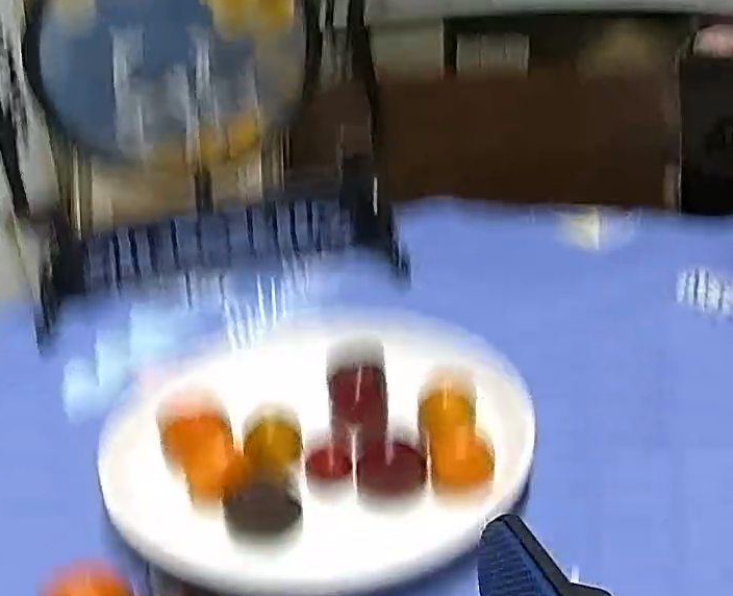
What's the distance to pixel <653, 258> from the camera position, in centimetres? 62 cm
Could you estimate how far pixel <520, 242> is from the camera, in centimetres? 71 cm
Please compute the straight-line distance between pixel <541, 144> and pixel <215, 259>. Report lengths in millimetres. 819 mm
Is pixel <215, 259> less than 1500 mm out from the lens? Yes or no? Yes
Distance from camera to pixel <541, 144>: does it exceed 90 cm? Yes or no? Yes
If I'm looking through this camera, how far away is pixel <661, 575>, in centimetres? 28 cm
